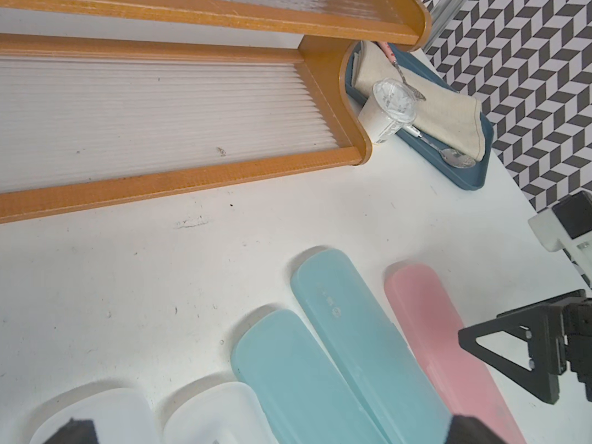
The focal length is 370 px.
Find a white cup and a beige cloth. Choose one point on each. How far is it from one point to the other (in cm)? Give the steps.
White cup: pixel (389, 110), depth: about 49.8 cm
Beige cloth: pixel (448, 110), depth: about 64.3 cm
Difference in the image plane: about 16.0 cm
Depth difference = 64.3 - 49.8 = 14.5 cm
Total distance = sqrt(difference in the image plane^2 + depth difference^2) = sqrt(16.0^2 + 14.5^2) = 21.6 cm
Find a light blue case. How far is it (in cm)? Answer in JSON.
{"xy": [367, 347], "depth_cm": 35.6}
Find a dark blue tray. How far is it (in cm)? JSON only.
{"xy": [470, 177], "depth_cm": 58.9}
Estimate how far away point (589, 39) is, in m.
0.606
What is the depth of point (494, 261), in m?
0.525
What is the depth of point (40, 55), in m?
0.365
